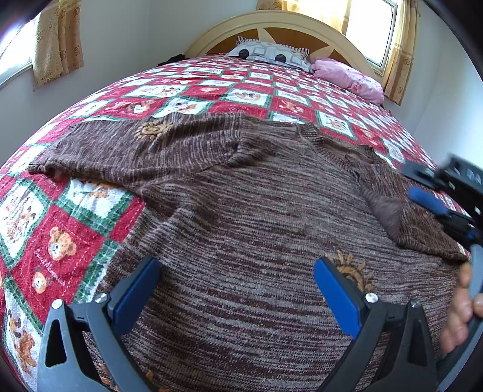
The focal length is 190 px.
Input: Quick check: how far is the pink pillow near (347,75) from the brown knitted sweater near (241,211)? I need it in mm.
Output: 1376
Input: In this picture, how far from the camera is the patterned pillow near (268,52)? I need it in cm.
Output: 96.6
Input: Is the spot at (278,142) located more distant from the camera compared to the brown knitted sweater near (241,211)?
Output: yes
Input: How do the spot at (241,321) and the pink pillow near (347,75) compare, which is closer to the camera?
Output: spot at (241,321)
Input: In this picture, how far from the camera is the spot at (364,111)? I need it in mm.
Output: 521
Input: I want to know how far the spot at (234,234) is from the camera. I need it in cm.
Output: 12.7
